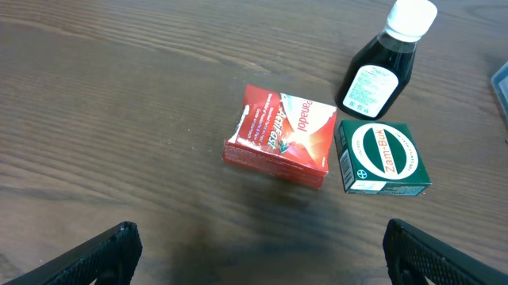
1. Could a parallel gripper set to 10 cm close around the red box?
Yes
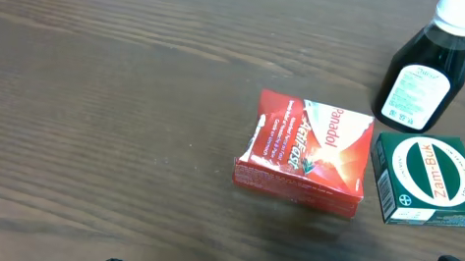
2. Could a parallel gripper set to 10 cm close around the red Panadol box at pixel [303, 153]?
Yes
